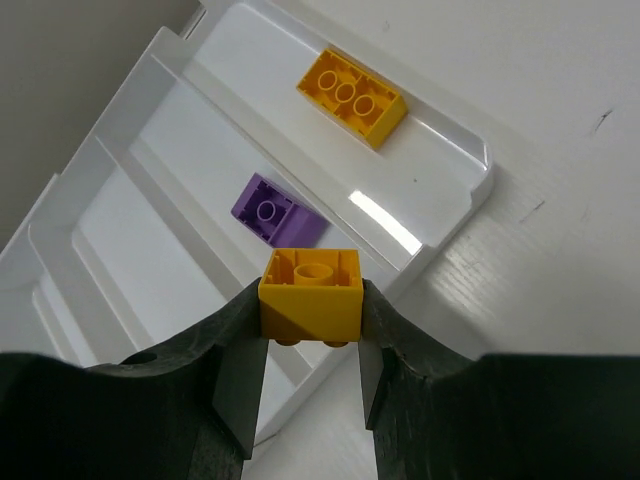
**If the arm drove the camera straight at either of the purple brick seen at (270, 212) or the yellow brick seen at (310, 290) at the same speed, which would leave more time to stop before impact? Format: JSON**
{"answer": "the purple brick"}

**A helper must lay a rope straight from the camera to one object. Which requires the shortest rope, the purple brick seen at (270, 212) or the yellow brick seen at (310, 290)? Format: JSON**
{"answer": "the yellow brick"}

